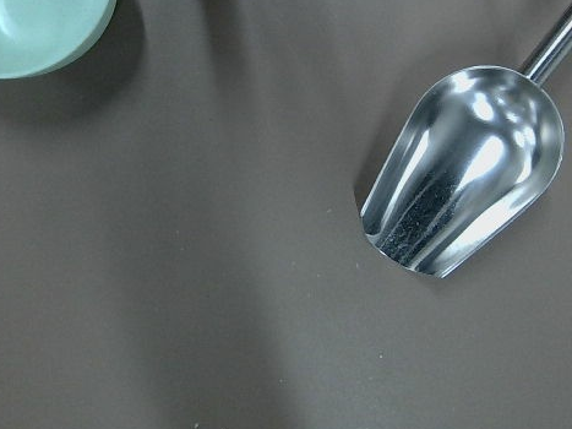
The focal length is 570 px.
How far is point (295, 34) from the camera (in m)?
0.400
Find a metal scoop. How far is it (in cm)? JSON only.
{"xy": [477, 153], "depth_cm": 37.3}
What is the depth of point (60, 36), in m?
0.388
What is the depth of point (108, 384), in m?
0.386
